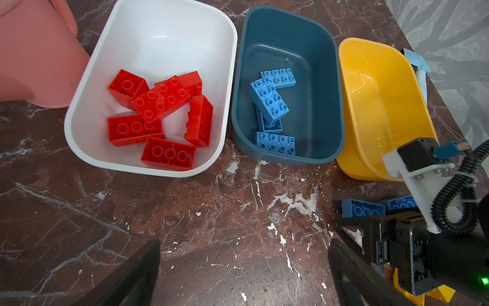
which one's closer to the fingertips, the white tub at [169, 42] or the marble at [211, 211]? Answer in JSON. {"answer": "marble"}
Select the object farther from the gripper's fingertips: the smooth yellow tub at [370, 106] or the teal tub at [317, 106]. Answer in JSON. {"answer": "smooth yellow tub"}
